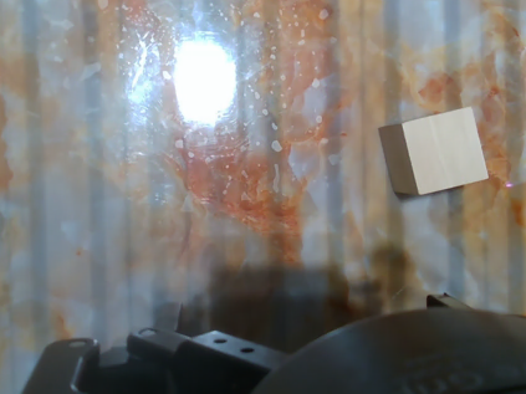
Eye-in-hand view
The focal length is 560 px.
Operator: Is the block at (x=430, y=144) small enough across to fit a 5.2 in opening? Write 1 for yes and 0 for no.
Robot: 1
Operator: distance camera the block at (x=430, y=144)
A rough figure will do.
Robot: The depth is 0.38 m.
